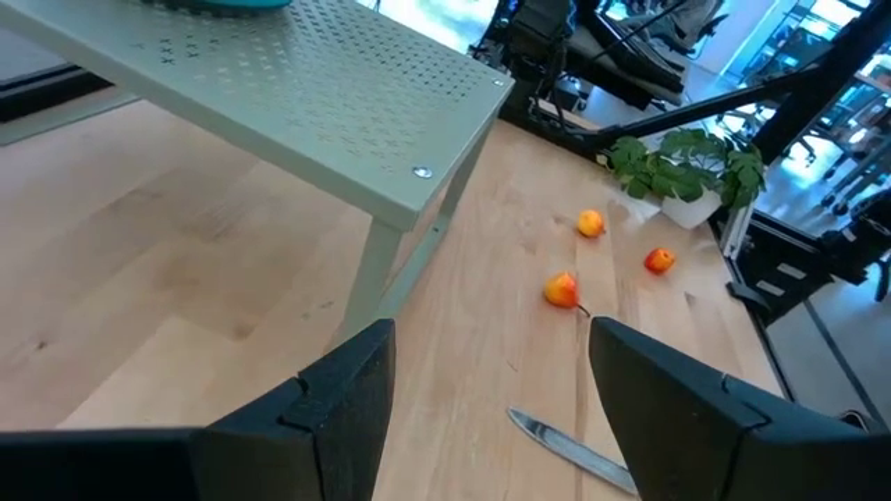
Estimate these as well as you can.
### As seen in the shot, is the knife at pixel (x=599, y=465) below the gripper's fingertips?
yes

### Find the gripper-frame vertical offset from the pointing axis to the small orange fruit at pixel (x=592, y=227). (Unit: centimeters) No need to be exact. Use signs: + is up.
-9

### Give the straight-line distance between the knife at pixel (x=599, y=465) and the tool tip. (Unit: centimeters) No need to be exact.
25

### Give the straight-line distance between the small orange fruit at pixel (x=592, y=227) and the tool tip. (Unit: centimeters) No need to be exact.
44

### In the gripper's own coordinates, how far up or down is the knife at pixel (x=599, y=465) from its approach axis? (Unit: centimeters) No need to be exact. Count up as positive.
-18

